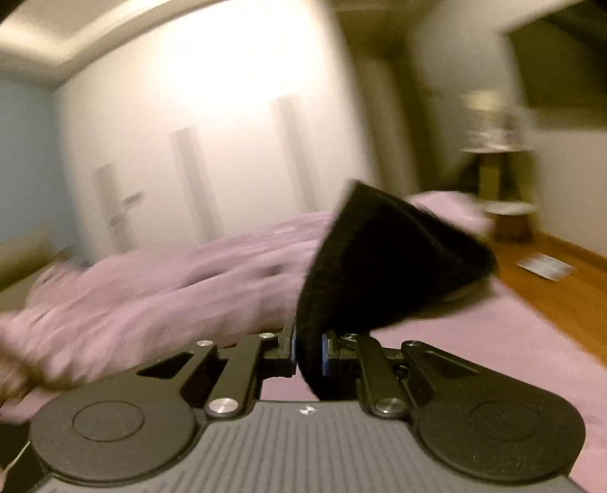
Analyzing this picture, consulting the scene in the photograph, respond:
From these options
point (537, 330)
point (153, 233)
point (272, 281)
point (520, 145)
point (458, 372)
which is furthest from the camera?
point (153, 233)

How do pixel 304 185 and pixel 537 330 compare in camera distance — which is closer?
pixel 537 330

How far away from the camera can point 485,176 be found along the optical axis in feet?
5.558

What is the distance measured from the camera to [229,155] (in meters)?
1.940

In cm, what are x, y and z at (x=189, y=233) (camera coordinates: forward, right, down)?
(209.2, -93.9, -18.8)

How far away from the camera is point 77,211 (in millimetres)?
1895

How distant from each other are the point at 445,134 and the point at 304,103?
161.0 cm

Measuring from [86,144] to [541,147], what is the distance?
3.513 metres

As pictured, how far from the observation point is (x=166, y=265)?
3.412 ft

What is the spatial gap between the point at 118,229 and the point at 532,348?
262.5 centimetres

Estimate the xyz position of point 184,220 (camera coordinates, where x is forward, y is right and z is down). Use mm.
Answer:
(2059, -965, -288)

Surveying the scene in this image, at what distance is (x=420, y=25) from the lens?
200.8cm

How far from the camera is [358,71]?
289.4 cm

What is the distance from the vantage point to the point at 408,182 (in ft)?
11.112

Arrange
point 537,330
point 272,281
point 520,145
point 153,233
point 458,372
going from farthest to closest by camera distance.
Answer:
point 153,233, point 520,145, point 272,281, point 537,330, point 458,372

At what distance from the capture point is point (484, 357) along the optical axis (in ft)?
1.168

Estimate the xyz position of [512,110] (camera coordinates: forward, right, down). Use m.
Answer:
(1.422, 1.450, -1.044)

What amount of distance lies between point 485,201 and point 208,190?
6.776 ft

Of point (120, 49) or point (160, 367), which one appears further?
point (120, 49)

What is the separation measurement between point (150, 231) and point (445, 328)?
224.4 centimetres

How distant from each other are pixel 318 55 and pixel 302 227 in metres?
1.607

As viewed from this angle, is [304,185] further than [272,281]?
Yes

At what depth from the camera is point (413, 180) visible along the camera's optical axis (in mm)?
3378
